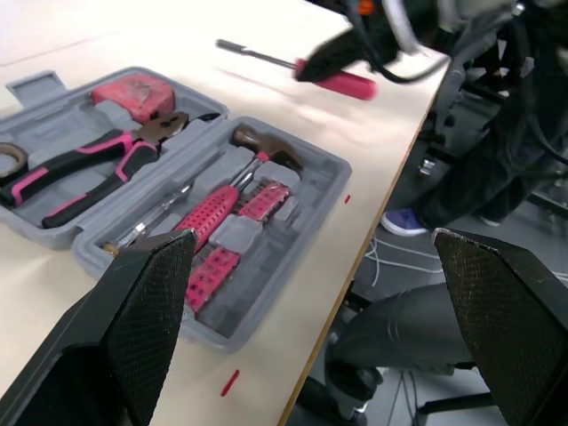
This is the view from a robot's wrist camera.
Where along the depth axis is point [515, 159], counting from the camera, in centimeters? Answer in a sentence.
Point [515, 159] sits 103.5 cm from the camera.
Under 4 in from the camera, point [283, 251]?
no
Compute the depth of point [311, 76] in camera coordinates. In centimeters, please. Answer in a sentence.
The estimated depth of point [311, 76] from the camera is 33.9 cm.
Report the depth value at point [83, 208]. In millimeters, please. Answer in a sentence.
The depth of point [83, 208] is 233 mm.
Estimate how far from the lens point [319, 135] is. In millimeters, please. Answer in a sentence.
From the viewpoint of this photo, point [319, 135] is 376 mm away.
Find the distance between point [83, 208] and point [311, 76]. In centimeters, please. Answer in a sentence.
Between point [83, 208] and point [311, 76], the distance is 23.3 cm.
